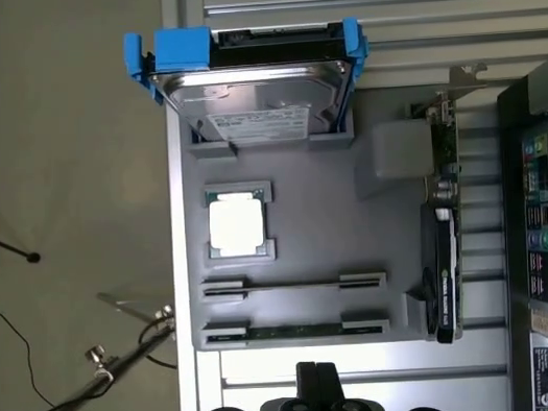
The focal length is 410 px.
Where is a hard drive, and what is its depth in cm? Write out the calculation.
Location: (246, 87)
Endpoints: (150, 90), (356, 78)
Size in pixels = sqrt((356 - 150)^2 + (90 - 78)^2) = 206 px
Physical size: about 11.0 cm
Depth = focal length * physical size / size in pixels = 410 * 11.0 / 206 = 21.9 cm
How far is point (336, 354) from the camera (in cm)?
34.1
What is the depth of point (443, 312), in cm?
26.5
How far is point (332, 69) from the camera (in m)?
0.202
